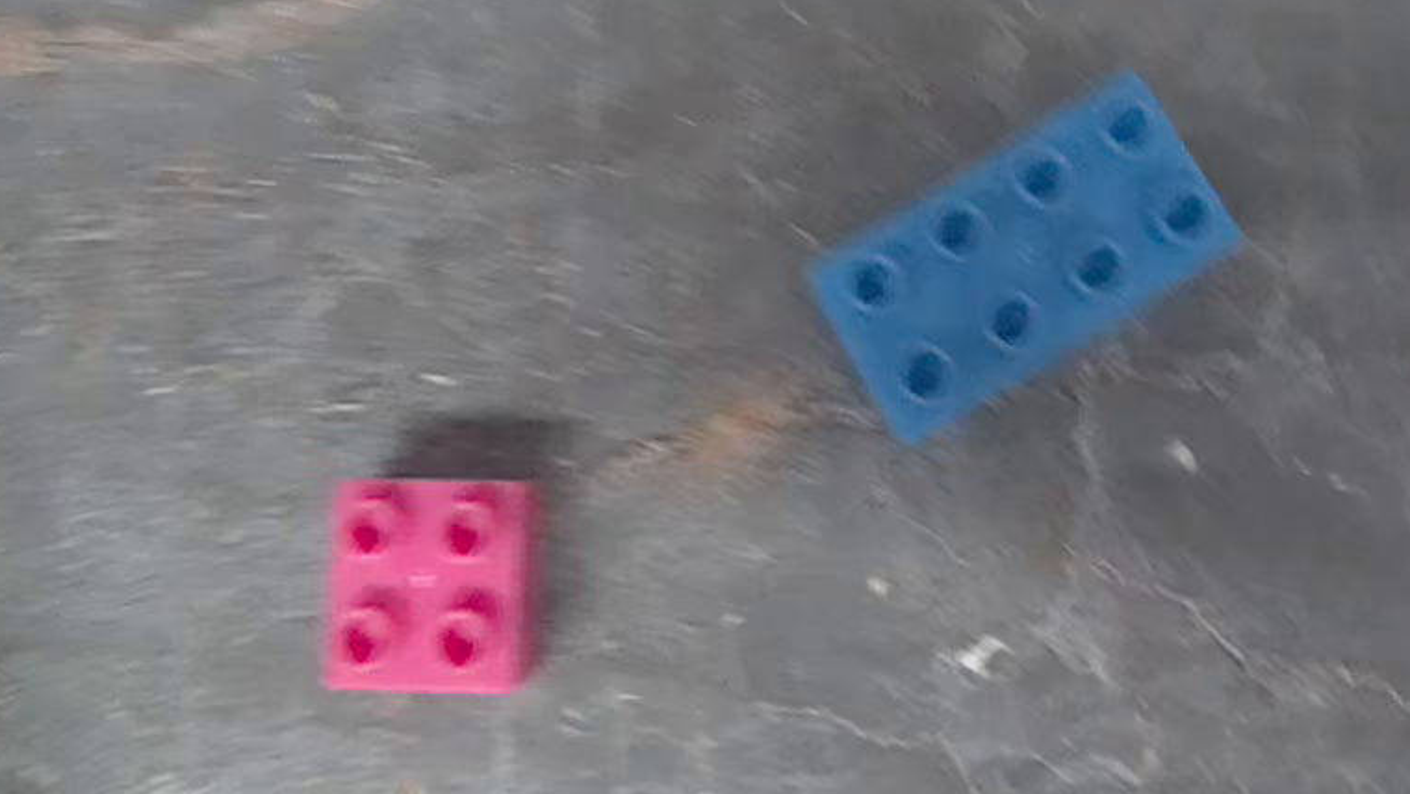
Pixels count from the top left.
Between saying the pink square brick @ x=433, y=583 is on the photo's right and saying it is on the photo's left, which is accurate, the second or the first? the second
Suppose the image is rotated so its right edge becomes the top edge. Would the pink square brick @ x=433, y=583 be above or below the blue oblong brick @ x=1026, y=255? below
